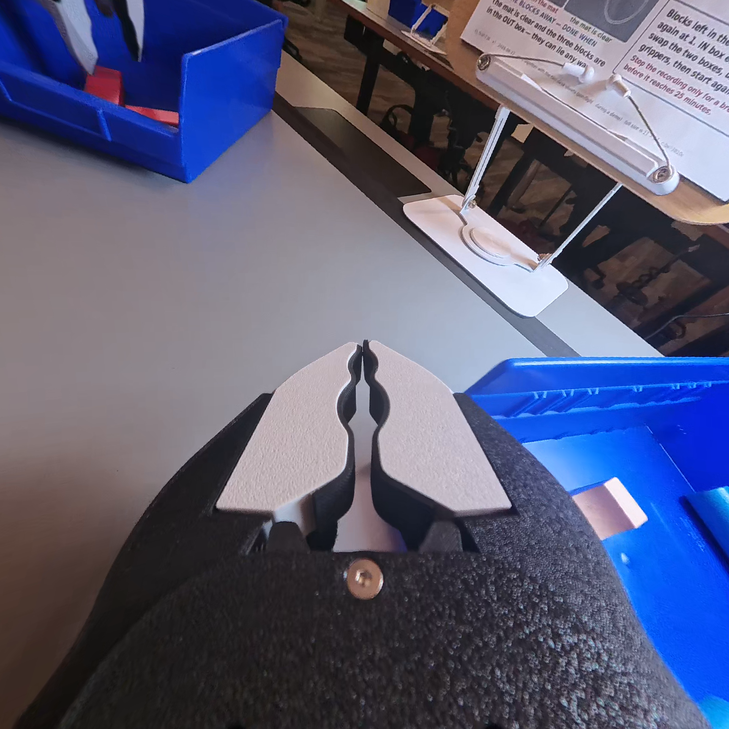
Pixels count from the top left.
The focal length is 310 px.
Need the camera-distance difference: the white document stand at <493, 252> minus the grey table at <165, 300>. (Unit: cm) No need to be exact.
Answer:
18
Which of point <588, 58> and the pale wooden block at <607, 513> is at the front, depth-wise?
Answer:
pale wooden block at <607, 513>
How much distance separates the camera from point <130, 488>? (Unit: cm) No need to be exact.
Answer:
16
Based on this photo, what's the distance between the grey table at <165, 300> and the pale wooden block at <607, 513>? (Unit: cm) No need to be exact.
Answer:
35
